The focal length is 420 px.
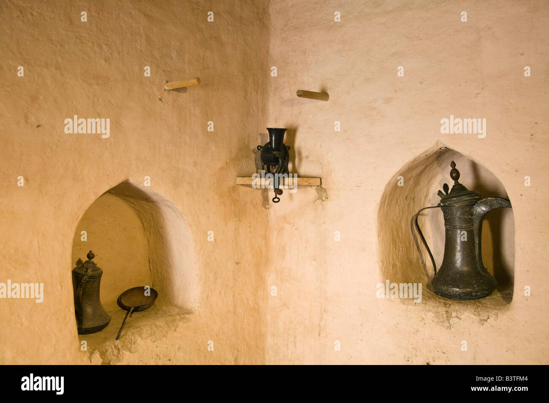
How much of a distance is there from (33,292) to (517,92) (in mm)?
2299

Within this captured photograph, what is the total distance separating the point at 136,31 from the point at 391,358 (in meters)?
2.14

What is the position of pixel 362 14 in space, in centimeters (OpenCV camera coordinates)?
(49, -103, 233)

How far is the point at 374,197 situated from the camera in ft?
7.55

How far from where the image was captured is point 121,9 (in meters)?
2.01

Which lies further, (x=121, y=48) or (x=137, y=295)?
(x=137, y=295)

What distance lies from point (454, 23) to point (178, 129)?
1492mm

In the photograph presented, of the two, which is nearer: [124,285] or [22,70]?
[22,70]

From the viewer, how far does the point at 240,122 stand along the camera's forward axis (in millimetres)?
2465

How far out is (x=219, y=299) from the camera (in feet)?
7.90

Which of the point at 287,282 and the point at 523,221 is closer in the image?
the point at 523,221

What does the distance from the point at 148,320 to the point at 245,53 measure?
1.61 m

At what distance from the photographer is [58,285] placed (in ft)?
5.93

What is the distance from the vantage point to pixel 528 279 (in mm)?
1950

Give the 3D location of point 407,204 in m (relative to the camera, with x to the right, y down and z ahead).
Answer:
(0.79, 0.02, 2.50)

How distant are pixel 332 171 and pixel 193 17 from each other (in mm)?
1136

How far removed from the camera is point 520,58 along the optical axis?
6.38 ft

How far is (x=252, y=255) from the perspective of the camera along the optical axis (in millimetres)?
2547

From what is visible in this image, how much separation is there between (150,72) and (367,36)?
1.18 m

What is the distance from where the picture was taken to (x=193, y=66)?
226 centimetres
